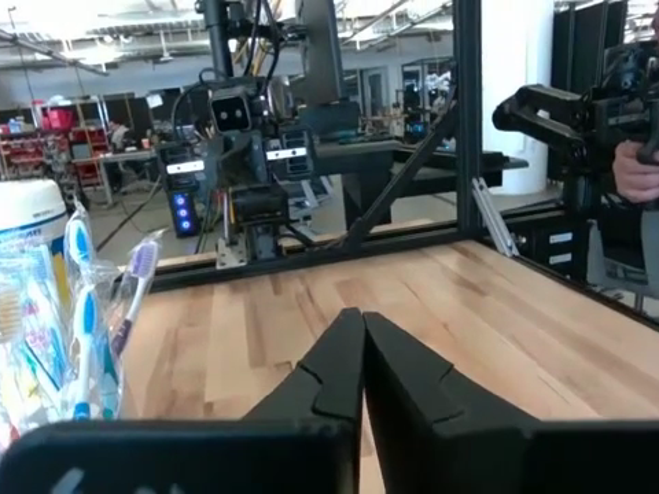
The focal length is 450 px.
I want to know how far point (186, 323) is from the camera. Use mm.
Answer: 595 mm from the camera.
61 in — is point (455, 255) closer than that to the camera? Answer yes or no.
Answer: yes
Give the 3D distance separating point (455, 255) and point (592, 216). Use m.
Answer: I'd say 0.301 m.
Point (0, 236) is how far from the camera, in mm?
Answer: It's about 362 mm away.
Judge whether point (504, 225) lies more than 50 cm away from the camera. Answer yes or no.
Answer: yes
